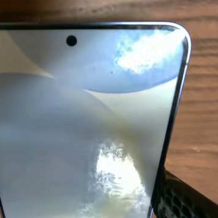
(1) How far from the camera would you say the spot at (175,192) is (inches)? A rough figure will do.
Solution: 3
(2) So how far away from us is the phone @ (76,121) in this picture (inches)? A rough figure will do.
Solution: 3
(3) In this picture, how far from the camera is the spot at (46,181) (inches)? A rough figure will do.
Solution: 3
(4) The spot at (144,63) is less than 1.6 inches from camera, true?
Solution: no
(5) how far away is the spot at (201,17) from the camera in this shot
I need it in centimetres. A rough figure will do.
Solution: 10
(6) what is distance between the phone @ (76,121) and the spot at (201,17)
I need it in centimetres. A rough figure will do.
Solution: 7
